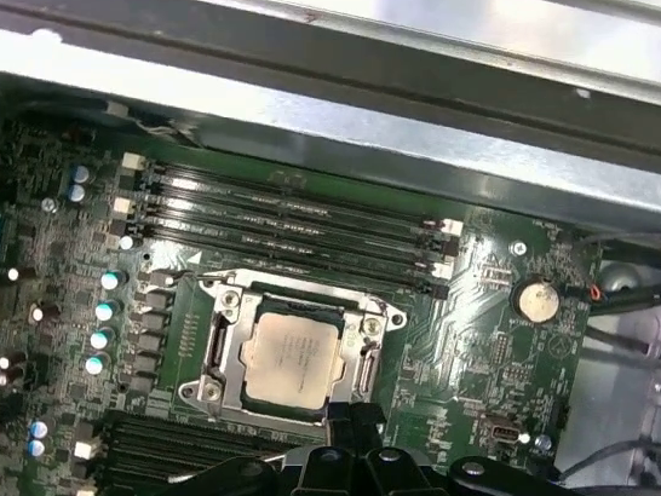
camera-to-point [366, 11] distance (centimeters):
25.8
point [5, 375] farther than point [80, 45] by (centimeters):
14.0
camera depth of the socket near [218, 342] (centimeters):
23.4
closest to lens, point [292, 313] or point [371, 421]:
point [371, 421]
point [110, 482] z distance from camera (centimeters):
23.4
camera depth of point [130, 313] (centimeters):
23.5
